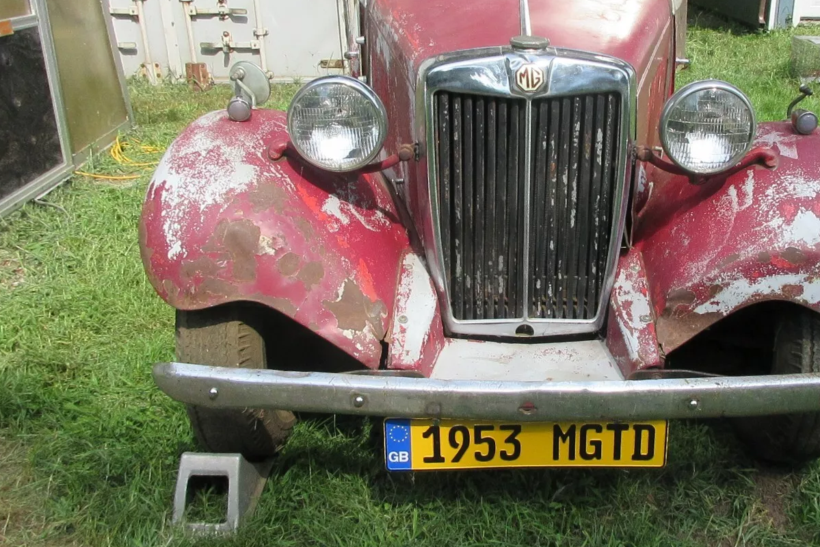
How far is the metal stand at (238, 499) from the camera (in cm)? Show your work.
Endpoints: (174, 493), (261, 493)
Actual size ~ 24.6 cm
Size in pixels = 261 - 174 = 87 px
Focal length ~ 820 px
Depth = focal length * actual size / size in pixels = 820 * 24.6 / 87 = 231.9 cm
